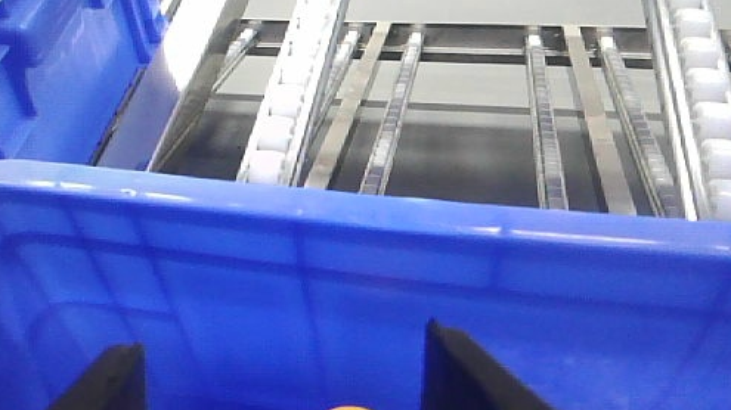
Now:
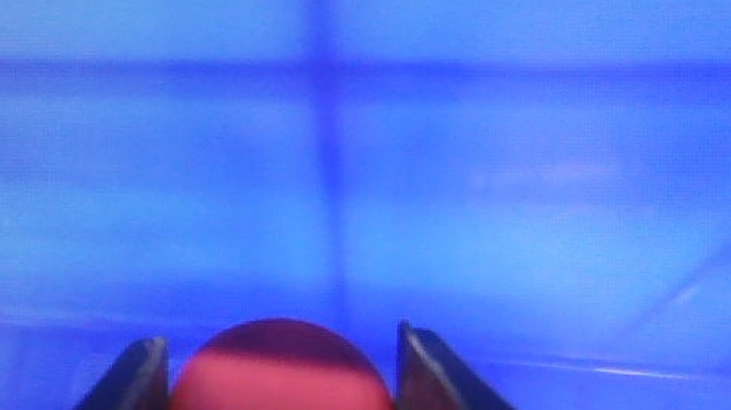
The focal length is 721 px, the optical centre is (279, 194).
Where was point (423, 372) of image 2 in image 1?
on the gripper
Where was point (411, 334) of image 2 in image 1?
on the gripper
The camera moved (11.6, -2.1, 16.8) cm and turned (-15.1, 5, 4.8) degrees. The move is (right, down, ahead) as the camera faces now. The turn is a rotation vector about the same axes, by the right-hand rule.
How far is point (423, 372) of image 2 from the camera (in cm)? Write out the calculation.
Match in image 1: it moves with the camera, so can't triangulate
Depth ≈ 9.9 cm
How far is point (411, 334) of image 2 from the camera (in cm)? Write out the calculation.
Match in image 1: it moves with the camera, so can't triangulate
Depth ≈ 11.2 cm
